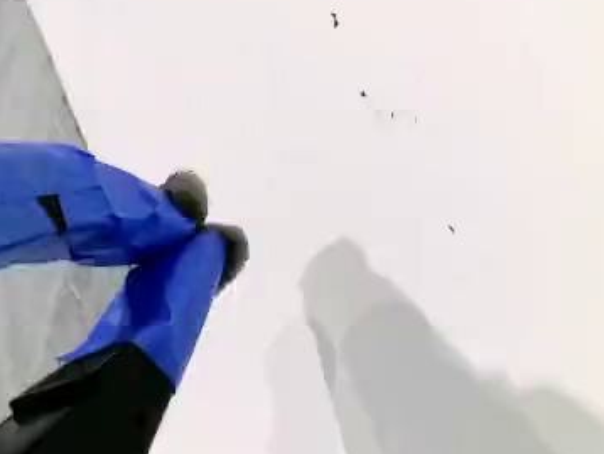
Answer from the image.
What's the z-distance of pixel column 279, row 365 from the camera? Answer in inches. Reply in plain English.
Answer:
Pixel column 279, row 365 appears at a camera distance of 6.4 in.
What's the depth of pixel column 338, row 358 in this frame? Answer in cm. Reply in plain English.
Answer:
Pixel column 338, row 358 has a depth from the camera of 14.8 cm.
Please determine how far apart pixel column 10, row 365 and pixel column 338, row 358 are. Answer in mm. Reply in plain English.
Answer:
The distance from pixel column 10, row 365 to pixel column 338, row 358 is 207 mm.
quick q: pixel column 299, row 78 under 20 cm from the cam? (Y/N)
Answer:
Y
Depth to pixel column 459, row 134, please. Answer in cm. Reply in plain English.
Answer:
Pixel column 459, row 134 has a depth from the camera of 13.0 cm.
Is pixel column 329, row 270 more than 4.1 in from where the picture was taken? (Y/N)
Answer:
Y
